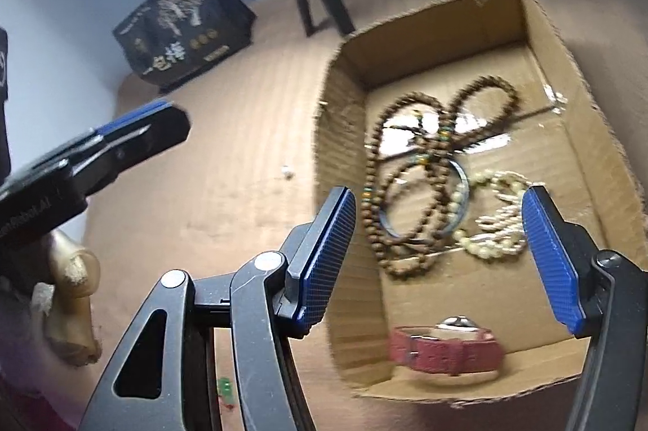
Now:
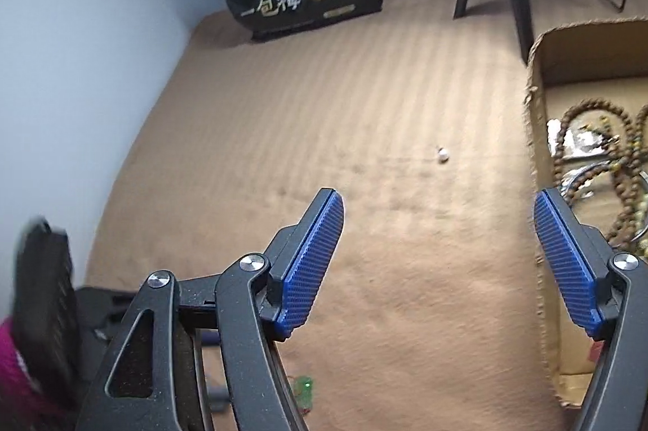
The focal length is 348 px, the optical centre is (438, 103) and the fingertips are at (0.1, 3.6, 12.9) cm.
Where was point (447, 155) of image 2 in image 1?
[291, 171]
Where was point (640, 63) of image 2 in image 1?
[460, 45]
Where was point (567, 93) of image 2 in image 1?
[389, 92]
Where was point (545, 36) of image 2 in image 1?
[343, 47]
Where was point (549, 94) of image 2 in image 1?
[371, 97]
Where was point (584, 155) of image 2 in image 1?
[400, 151]
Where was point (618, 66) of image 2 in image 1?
[438, 53]
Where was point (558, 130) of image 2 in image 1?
[372, 132]
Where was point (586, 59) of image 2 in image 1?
[398, 56]
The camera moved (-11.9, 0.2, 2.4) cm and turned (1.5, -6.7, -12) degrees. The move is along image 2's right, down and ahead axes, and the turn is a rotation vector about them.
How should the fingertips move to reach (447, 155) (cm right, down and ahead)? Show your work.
In image 1: (291, 171)
Lens distortion: too large to triangulate
Estimated depth ≈ 28.7 cm
Right of the camera = (x − centre x) × depth / focal length = (447 − 438) × 28.7 / 348 = 0.7 cm
Down from the camera = (y − centre y) × depth / focal length = (155 − 103) × 28.7 / 348 = 4.3 cm
From the fingertips = (right, down, depth) − fingertips = (0.7, 4.3, 28.7) − (0.1, 3.6, 12.9) = (0.6, 0.7, 15.8) cm
Between the fingers? no
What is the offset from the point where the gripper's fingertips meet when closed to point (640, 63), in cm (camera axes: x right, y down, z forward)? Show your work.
In image 1: (460, 45)
Lens distortion: too large to triangulate
Estimated depth ≈ 26.9 cm
Right of the camera ≈ 17.9 cm
Down from the camera ≈ -3.5 cm
From the fingertips = (right, down, depth) − fingertips = (17.9, -3.5, 26.9) − (0.1, 3.6, 12.9) = (17.8, -7.1, 14.0) cm
Between the fingers? no
